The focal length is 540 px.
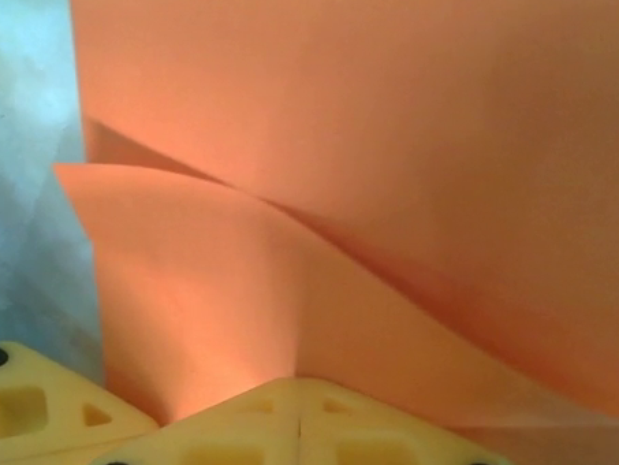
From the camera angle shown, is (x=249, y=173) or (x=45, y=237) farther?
(x=45, y=237)

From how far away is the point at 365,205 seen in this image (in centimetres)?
7.3

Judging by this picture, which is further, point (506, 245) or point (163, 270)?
point (163, 270)

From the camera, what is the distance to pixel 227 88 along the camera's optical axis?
0.07 metres

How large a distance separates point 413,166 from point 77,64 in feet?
0.19

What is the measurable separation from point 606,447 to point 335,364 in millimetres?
39

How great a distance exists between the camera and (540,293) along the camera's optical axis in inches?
2.62

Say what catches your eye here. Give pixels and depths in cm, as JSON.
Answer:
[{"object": "sheet", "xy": [436, 73], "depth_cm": 6.1}]

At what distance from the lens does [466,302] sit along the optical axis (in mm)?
72

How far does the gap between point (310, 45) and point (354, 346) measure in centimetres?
4.5

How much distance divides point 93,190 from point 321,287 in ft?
0.16

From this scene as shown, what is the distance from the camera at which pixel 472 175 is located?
0.210 feet

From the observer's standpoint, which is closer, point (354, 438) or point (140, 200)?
point (354, 438)

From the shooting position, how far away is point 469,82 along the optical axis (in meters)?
0.06

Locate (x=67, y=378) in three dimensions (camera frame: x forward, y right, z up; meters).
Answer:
(0.110, -0.049, -0.030)

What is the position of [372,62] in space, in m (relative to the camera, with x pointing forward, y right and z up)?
(0.064, 0.008, 0.020)

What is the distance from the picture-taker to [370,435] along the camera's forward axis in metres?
0.07

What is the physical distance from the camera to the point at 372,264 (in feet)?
0.25
